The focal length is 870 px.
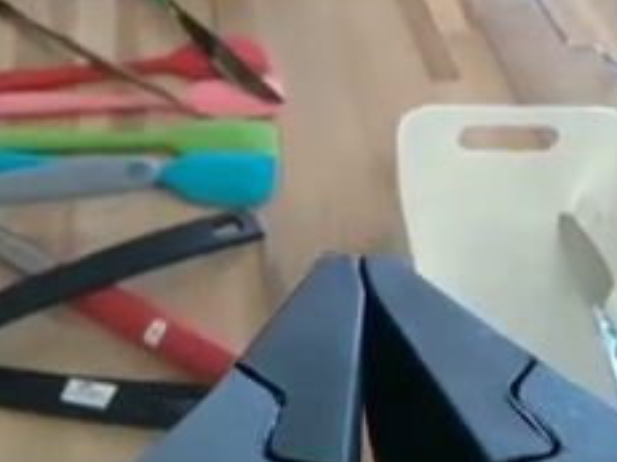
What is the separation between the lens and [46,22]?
0.610 metres

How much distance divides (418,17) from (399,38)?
0.032m

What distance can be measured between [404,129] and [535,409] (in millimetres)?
389

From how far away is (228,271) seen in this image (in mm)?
483

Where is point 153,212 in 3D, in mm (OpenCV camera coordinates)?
(-90, -12, 505)

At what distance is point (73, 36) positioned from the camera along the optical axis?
23.73 inches

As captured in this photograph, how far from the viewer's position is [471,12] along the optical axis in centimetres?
66.0

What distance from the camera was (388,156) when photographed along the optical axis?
0.551 meters

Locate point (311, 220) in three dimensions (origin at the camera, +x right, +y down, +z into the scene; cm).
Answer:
(0.1, -0.7, 51.3)

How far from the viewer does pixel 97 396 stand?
42.0cm

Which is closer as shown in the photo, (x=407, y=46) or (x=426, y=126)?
(x=426, y=126)

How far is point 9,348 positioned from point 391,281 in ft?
1.249

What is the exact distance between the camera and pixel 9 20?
1.996ft

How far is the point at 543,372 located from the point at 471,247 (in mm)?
424

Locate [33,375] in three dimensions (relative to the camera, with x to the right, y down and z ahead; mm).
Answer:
(-133, 69, 425)

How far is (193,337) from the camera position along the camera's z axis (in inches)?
17.14

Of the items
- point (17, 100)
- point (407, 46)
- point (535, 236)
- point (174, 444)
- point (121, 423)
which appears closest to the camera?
point (174, 444)

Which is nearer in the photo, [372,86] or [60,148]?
[60,148]

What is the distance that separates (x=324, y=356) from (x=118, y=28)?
57.3 centimetres

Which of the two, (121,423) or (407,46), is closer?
(121,423)

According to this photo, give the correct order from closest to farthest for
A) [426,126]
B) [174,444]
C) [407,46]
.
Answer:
[174,444]
[426,126]
[407,46]

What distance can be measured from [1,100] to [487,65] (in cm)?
33.4

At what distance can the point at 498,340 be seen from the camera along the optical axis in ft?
0.270
